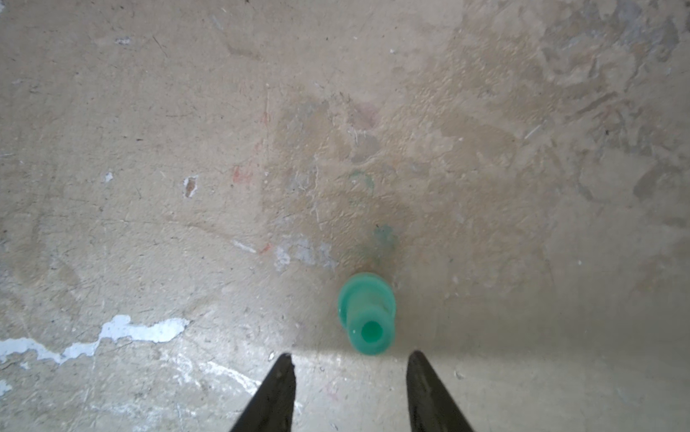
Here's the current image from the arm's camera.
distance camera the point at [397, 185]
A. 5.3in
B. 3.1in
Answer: A.
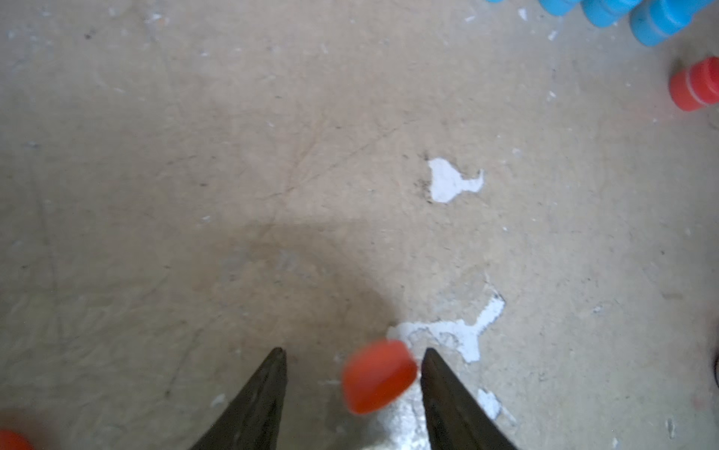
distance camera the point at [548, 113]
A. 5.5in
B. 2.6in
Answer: A.
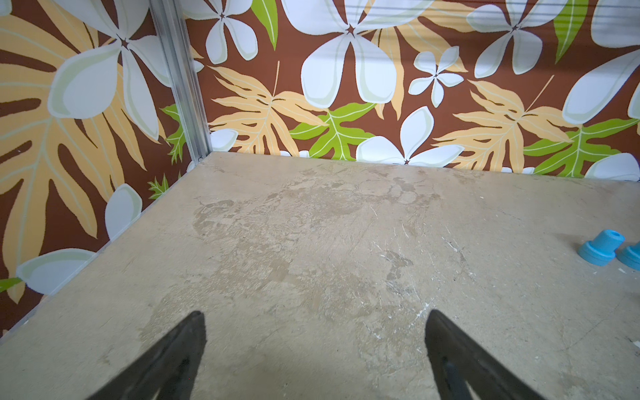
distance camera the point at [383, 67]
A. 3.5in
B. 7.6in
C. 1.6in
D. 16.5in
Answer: D.
